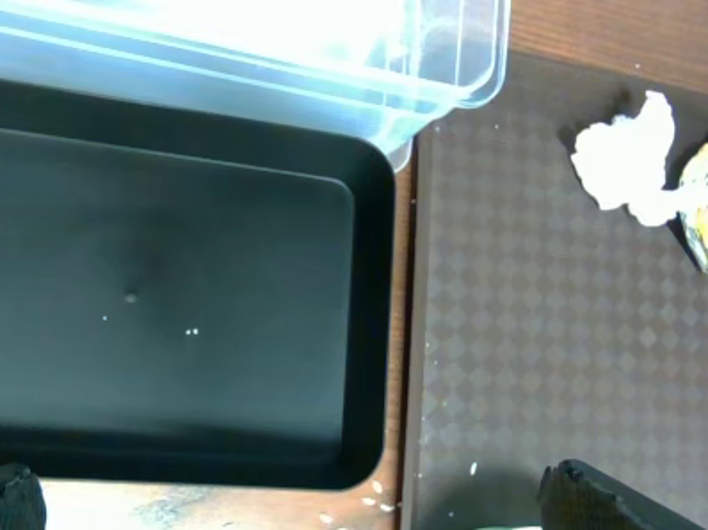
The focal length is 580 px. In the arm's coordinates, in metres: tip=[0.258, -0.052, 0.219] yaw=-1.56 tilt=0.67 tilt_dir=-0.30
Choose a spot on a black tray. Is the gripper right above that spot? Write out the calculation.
Black tray: at (96, 297)
Spot straight below the gripper: (187, 422)
Error right in the picture ≈ -0.050 m
Error up in the picture ≈ 0.066 m
Picture right, in the arm's axes = (cos(yaw), sin(yaw)) = (cos(-1.56), sin(-1.56)) = (0.011, -1.000)
Picture up, in the arm's axes = (-sin(yaw), cos(yaw)) = (1.000, 0.011)
Move = error right × picture right + error up × picture up = -0.050 × (0.011, -1.000) + 0.066 × (1.000, 0.011) = (0.065, 0.051) m
New position = tip + move = (0.258, -0.052) + (0.065, 0.051) = (0.323, -0.001) m
Distance to move = √(0.065² + 0.051²) = 0.083 m
Lined up (within 0.02 m)? 0.083 ≥ 0.02, so no
